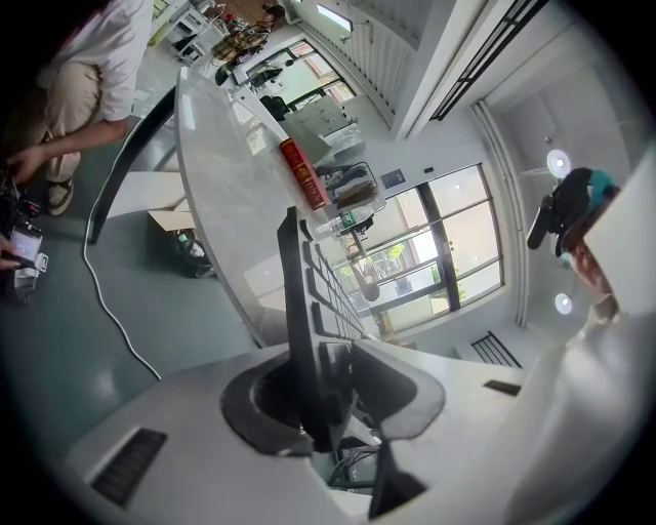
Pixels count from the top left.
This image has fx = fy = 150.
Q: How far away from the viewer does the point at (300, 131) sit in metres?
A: approx. 2.32 meters
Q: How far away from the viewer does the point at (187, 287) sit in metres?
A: approx. 0.62 meters
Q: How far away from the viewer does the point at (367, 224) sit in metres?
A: approx. 2.89 meters
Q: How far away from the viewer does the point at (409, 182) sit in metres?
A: approx. 2.77 meters
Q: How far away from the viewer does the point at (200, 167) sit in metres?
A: approx. 0.13 meters
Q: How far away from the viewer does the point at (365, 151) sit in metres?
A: approx. 2.70 meters
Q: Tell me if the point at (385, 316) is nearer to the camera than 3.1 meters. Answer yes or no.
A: no
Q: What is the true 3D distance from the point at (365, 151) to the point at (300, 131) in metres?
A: approx. 1.33 meters
